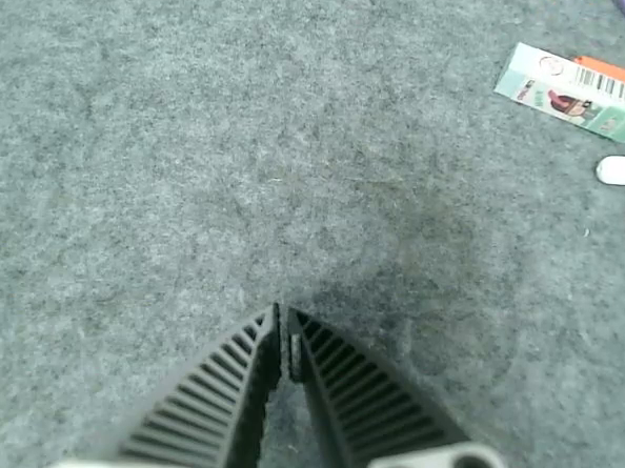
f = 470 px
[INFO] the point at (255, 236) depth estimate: 17.4 cm.
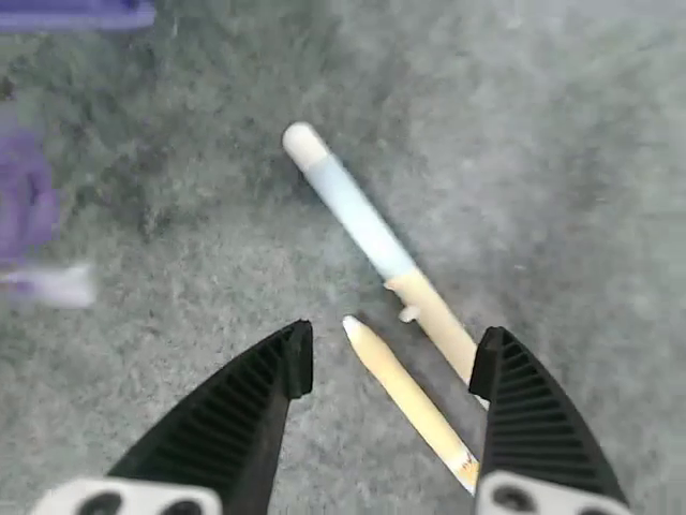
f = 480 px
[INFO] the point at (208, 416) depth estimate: 9.3 cm.
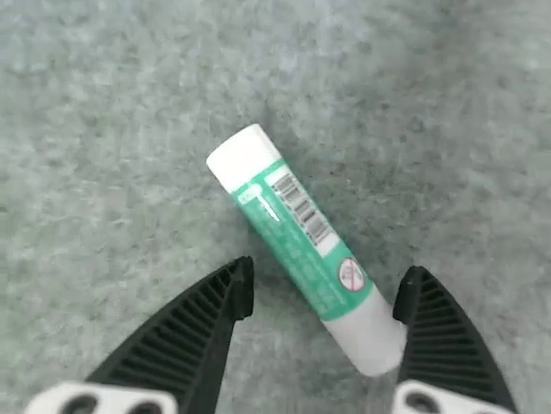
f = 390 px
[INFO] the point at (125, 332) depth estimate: 12.9 cm.
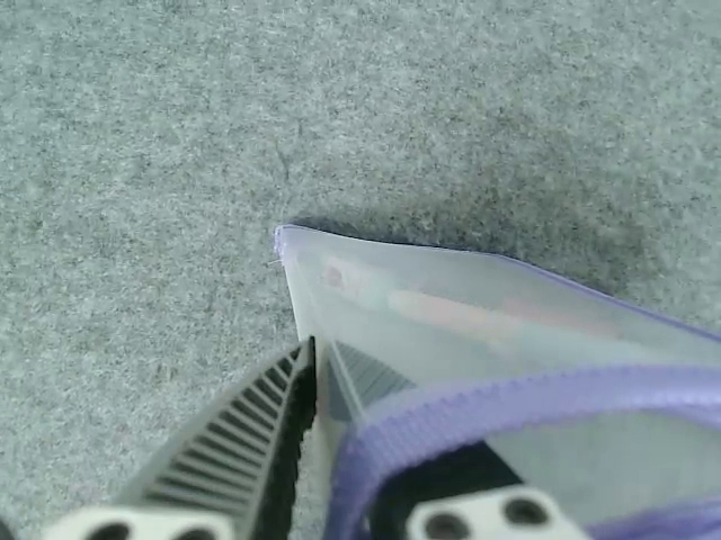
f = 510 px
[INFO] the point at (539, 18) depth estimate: 31.4 cm.
